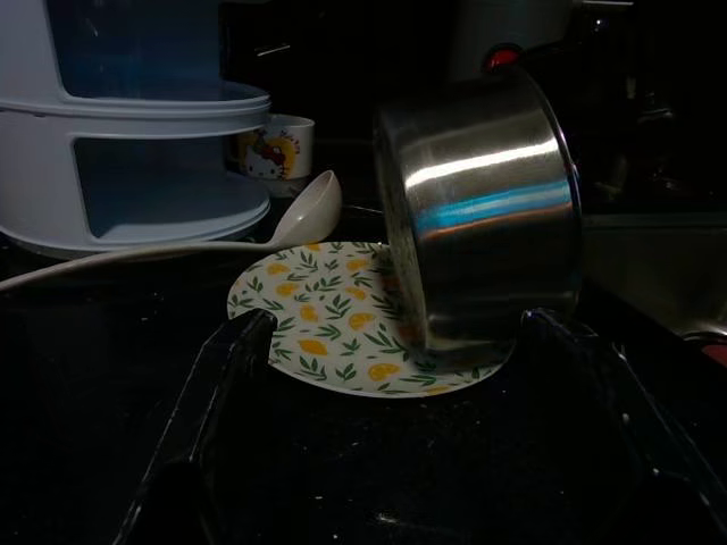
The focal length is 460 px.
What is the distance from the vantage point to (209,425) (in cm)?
6.7

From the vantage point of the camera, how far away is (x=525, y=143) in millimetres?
196

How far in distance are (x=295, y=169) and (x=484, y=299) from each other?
1.152 ft

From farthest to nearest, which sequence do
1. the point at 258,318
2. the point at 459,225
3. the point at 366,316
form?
the point at 366,316
the point at 459,225
the point at 258,318

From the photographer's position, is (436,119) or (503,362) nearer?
(436,119)

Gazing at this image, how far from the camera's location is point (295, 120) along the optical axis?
0.532m

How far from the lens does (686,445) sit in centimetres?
6.5

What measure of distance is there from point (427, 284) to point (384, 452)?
82 millimetres

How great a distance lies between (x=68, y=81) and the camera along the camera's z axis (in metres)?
0.300

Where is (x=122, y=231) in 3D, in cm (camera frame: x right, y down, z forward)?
(-19.6, -3.1, 36.4)

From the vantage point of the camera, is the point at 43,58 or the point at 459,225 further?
the point at 43,58

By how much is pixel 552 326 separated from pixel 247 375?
6.1 cm

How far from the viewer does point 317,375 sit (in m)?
0.249

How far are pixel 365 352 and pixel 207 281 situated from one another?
140 mm

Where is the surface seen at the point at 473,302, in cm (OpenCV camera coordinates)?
(4.7, 1.4, 20.8)

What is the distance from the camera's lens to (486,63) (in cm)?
49.1

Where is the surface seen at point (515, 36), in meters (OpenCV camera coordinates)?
(0.151, -0.242, 0.474)

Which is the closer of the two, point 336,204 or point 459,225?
point 459,225

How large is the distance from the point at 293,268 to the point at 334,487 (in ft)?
0.641

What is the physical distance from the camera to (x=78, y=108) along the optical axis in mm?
296

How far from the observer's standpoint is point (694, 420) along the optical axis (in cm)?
25.4

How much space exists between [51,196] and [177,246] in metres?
0.090

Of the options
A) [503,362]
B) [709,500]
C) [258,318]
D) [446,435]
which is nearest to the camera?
[709,500]
